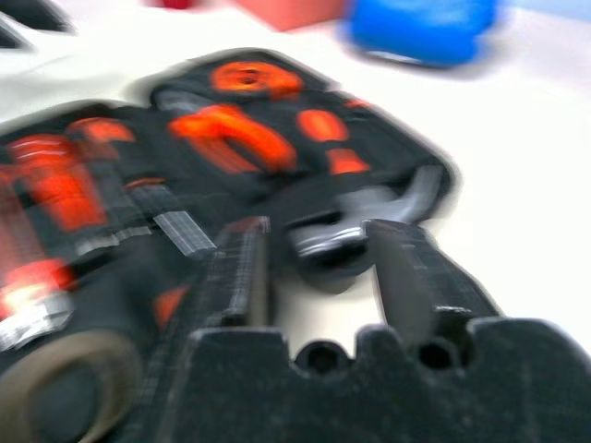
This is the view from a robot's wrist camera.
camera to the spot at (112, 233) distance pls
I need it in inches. 8.1 in.
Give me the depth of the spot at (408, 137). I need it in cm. 26.2 cm.
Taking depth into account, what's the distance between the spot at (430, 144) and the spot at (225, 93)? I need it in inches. 6.5 in.
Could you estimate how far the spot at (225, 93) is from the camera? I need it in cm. 29.5 cm.
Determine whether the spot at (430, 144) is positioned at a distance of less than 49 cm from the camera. Yes.
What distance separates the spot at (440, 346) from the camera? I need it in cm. 6.2 cm.
